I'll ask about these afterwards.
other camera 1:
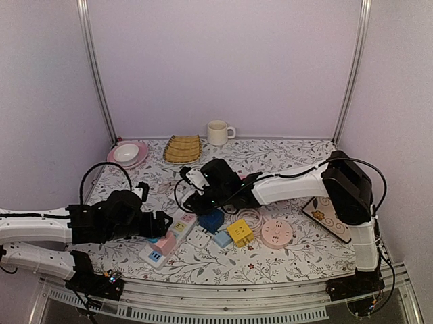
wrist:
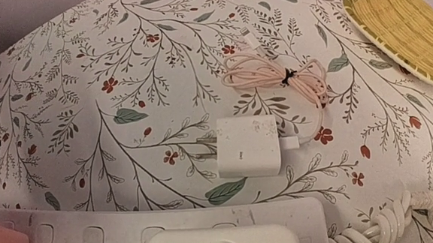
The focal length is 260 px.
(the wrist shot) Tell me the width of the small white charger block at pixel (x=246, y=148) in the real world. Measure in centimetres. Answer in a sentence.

I'd put it at 4.1 centimeters.

